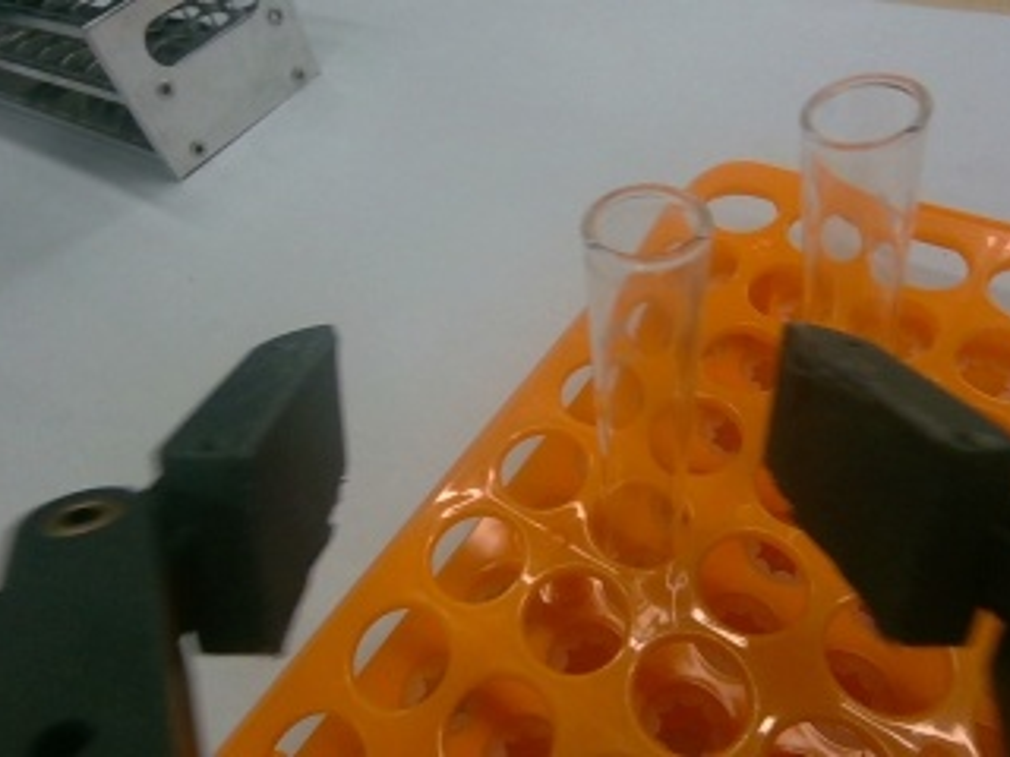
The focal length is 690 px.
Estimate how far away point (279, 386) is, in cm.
8.2
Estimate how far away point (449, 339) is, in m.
0.235
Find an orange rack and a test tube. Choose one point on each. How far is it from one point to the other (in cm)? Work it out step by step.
Orange rack: pixel (506, 648), depth: about 12.0 cm
Test tube: pixel (869, 115), depth: about 9.1 cm
Gap in the image plane: about 9.5 cm
Depth gap = 12.0 - 9.1 = 2.9 cm
Total distance = sqrt(gap in the image plane^2 + depth gap^2) = sqrt(9.5^2 + 2.9^2) = 9.9 cm
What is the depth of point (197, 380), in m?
0.244
